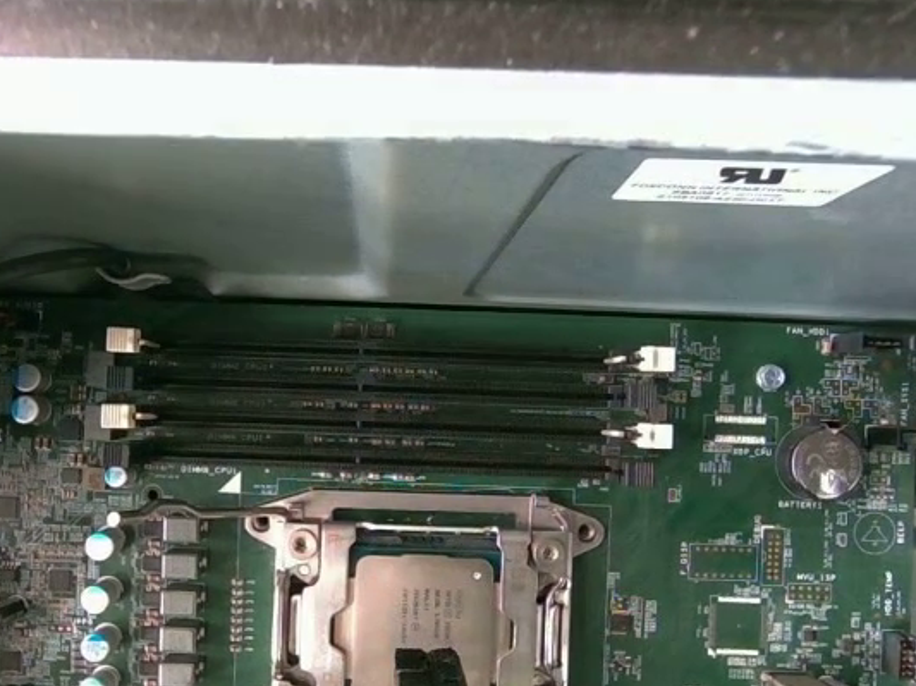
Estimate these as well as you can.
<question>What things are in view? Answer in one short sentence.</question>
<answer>A circuit board with a processor in its socket, memory slots, a coin battery and capacitors sits beside a metal case wall with a label, with black gripper tips at the bottom.</answer>
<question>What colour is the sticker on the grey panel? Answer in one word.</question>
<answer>White</answer>
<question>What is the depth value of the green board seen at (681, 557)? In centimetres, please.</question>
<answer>19.7</answer>
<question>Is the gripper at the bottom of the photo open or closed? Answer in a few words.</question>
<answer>Closed or nearly closed</answer>
